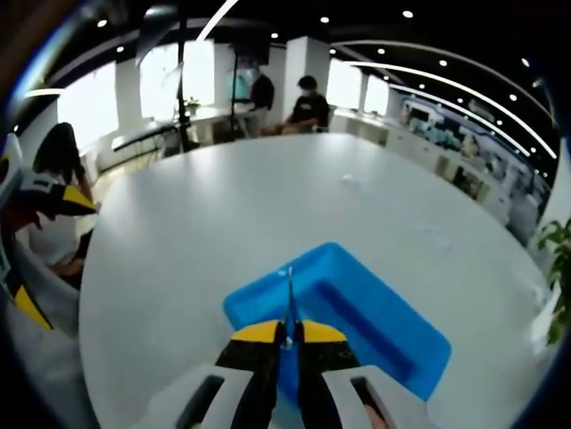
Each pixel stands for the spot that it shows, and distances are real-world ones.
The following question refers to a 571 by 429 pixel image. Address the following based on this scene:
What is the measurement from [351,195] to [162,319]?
0.388 metres

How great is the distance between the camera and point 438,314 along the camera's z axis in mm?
170

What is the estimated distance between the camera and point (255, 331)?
8.6cm

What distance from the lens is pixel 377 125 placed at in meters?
2.336

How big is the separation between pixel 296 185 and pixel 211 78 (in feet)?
11.885

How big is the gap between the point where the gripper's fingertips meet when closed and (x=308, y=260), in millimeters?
61

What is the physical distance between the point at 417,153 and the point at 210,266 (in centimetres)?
245.7

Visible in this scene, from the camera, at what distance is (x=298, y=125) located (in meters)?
1.660

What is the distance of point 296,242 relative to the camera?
0.853ft

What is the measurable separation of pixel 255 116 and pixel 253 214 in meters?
1.962

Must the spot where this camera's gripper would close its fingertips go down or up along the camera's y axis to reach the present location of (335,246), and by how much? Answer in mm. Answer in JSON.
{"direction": "up", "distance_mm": 43}

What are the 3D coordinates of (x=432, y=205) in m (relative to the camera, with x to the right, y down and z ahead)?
(0.385, -0.059, 0.395)

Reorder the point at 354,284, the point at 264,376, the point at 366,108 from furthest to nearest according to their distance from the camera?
the point at 366,108 > the point at 354,284 > the point at 264,376

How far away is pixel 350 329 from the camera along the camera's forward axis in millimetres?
163

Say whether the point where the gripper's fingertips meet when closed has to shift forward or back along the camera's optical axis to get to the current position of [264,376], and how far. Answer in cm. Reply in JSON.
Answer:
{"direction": "back", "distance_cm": 7.4}

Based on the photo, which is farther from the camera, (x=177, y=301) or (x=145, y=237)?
(x=145, y=237)

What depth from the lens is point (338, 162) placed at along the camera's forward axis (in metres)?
0.535

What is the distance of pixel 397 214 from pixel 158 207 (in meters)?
0.477

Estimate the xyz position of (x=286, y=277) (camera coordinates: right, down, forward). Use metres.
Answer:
(-0.001, 0.044, 0.163)

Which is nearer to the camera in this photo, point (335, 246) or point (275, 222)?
point (335, 246)

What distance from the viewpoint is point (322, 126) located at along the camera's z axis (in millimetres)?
1765

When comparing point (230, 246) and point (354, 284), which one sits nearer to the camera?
point (354, 284)

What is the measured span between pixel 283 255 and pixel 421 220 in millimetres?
310

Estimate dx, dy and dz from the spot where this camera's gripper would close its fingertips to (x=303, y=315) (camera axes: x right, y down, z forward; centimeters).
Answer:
(1.2, 2.6, 5.0)

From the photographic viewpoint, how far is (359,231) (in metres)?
0.290

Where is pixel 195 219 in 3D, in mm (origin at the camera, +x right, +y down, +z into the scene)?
(-151, -13, 284)

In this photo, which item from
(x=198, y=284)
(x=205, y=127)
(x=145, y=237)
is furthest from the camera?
(x=205, y=127)
